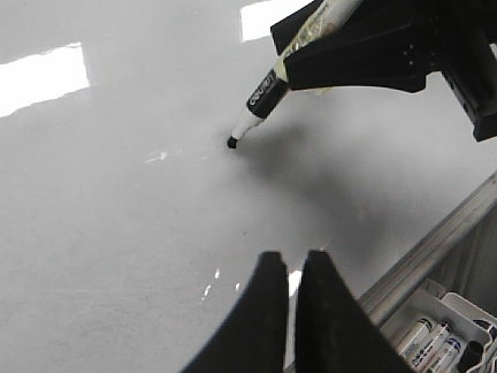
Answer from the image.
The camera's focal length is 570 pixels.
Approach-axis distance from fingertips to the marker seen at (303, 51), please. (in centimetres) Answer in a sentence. The forward offset of the marker seen at (303, 51) from the gripper's fingertips along the approach axis is 20.2 centimetres.
